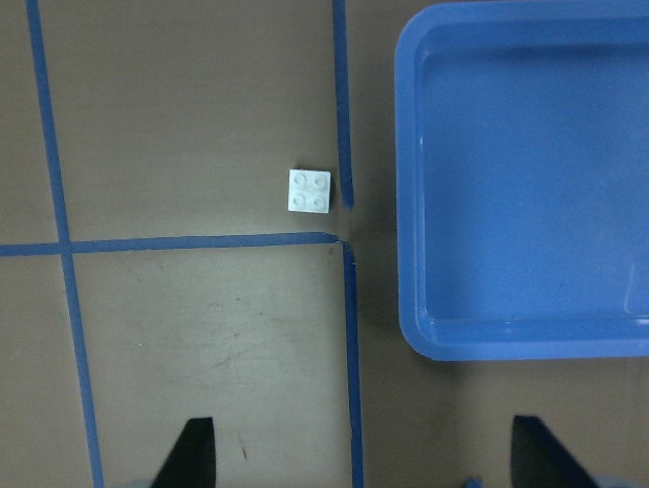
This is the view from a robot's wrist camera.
I'd like the distance from the camera to point column 33, row 438. Give it in centimetres. Roughly is fine. 45 cm
I'd like the distance from the camera to point column 380, row 20. Give it in centimetres. Roughly is fine. 38 cm
I'd like the distance from the camera to point column 611, row 62. Give it in centimetres. Roughly is fine. 38 cm
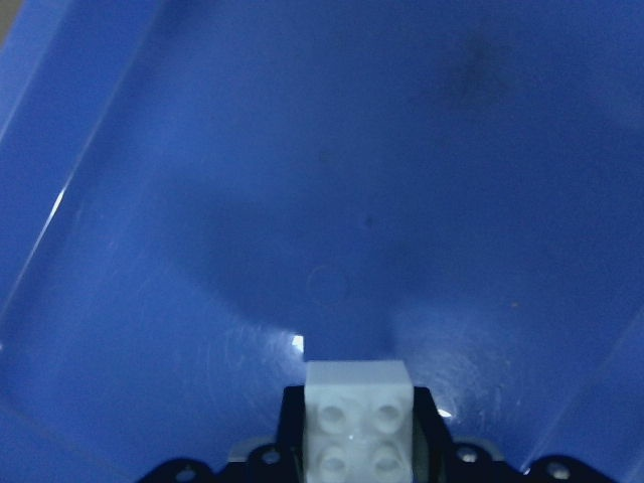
I'd like the distance from the camera to point column 492, row 432. Give it in centimetres. Roughly is fine. 19 cm
I'd like the distance from the camera to point column 30, row 456. Give it in centimetres. Roughly is fine. 19 cm
I'd like the distance from the camera to point column 278, row 320. Give it in centimetres. Roughly is fine. 19 cm
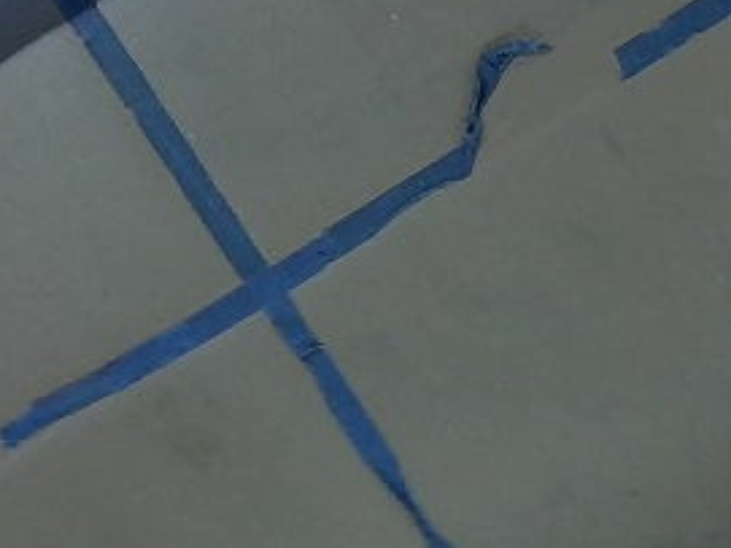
I'd like the distance from the camera to point column 613, row 446. Give it in centimetres. Roughly is fine. 41 cm
I'd like the distance from the camera to point column 532, row 149. Give it in centimetres. Roughly is fine. 40 cm
I'd like the distance from the camera to point column 333, row 149. Give it in centimetres. Roughly is fine. 40 cm
